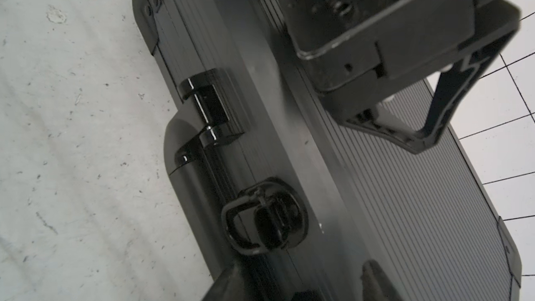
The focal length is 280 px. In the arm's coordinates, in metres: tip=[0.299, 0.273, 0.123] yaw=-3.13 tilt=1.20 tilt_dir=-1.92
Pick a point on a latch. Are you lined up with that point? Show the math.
Latch: pixel (266, 219)
Going straight down, the gripper lands at: (178, 294)
Gap right in the picture ~ 0.003 m
Gap up in the picture ~ 0.025 m
Picture right, in the arm's axes = (cos(yaw), sin(yaw)) = (cos(-3.13), sin(-3.13)) = (-1.000, -0.012)
Picture up, in the arm's axes = (-sin(yaw), cos(yaw)) = (0.012, -1.000)
Move = gap right * picture right + gap up * picture up = 0.003 * (-1.000, -0.012) + 0.025 * (0.012, -1.000) = (-0.003, -0.025) m
Goal = tip + move = (0.299, 0.273) + (-0.003, -0.025) = (0.296, 0.248) m
Distance to move = sqrt((-0.003)**2 + (-0.025)**2) = 0.025 m
Lined up (within 0.02 m)? 0.025 >= 0.02, so no
